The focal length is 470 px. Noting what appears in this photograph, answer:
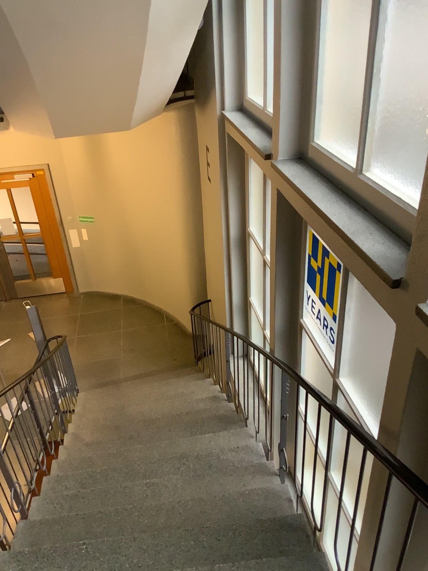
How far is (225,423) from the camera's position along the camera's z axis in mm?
4188

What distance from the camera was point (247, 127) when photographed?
3707mm

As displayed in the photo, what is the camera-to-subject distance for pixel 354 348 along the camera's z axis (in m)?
2.64

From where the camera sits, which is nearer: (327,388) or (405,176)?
(405,176)

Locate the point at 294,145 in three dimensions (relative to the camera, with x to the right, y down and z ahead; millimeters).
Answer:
(491, -812, 2859)

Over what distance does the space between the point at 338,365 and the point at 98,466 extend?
6.33 ft

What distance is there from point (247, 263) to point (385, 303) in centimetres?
328

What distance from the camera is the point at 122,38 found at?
2.91 metres

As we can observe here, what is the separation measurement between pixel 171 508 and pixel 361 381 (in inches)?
52.4

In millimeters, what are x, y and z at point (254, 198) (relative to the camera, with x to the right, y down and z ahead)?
(401, -788, 4613)

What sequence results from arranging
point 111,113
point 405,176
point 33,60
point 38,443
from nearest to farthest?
point 405,176 → point 33,60 → point 38,443 → point 111,113

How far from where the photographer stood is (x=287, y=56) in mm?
2639

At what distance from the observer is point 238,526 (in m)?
2.53

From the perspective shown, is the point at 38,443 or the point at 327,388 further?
the point at 38,443

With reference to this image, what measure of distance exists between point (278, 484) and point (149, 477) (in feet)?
2.96

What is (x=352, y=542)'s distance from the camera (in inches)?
74.5

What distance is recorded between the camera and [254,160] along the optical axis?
3410mm

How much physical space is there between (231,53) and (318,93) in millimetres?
1691

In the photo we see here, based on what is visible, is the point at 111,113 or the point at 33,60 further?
the point at 111,113

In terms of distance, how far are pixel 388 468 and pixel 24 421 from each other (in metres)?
2.48

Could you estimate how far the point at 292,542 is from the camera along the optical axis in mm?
2369

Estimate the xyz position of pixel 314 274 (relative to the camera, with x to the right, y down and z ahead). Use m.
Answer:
(0.63, -0.03, 2.93)

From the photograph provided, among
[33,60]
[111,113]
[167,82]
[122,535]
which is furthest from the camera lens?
[111,113]
